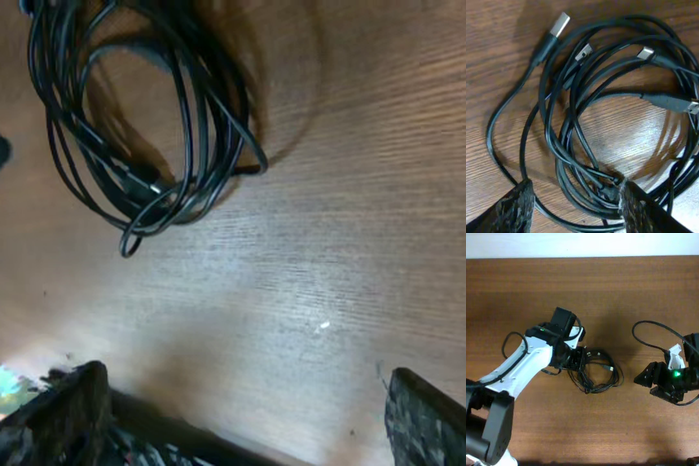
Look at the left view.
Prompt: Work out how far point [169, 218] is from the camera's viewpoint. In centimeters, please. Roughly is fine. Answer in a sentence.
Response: Seen from the camera, point [169, 218] lies at a depth of 22 cm.

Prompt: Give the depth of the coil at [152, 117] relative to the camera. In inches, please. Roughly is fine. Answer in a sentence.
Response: From the lens, the coil at [152, 117] is about 9 in away.

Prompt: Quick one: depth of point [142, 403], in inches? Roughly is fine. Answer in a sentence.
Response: Point [142, 403] appears at a camera distance of 17 in.

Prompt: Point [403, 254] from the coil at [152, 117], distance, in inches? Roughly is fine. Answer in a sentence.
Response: The distance from point [403, 254] to the coil at [152, 117] is 6 in.

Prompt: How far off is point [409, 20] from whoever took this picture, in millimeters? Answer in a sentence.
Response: From the lens, point [409, 20] is about 128 mm away.

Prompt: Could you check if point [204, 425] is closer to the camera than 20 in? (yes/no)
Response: Yes.

